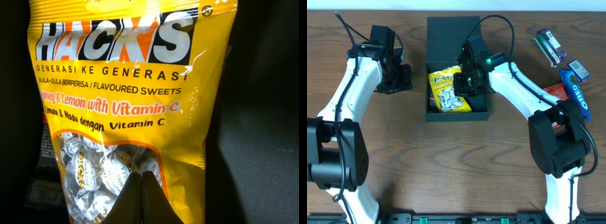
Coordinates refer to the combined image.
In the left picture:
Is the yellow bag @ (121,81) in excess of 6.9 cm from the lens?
Yes.
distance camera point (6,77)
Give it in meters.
Approximately 0.115 m.
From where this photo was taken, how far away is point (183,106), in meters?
0.097 m, roughly.
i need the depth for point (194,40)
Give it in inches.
3.5 in from the camera.
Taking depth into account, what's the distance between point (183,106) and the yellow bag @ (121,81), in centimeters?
Around 3.0 cm.
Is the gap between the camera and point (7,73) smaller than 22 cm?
Yes.
